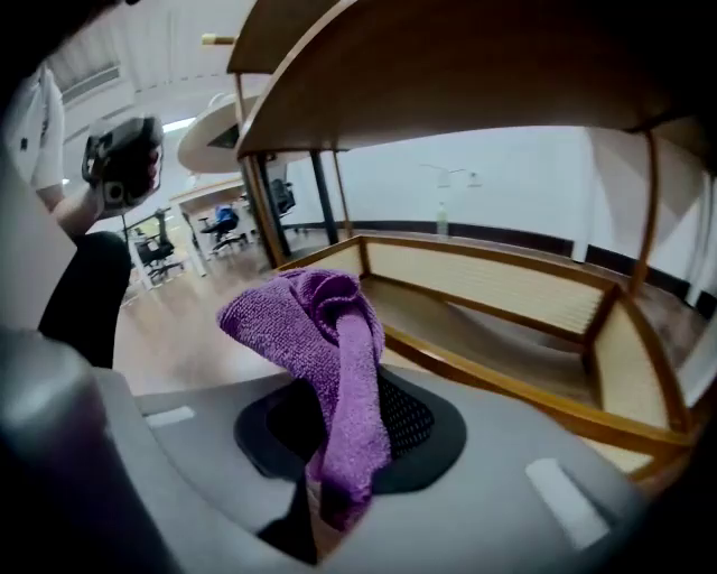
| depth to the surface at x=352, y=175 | 127.2 cm |
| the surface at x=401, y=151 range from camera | 90.1 cm |
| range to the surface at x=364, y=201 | 133.6 cm |
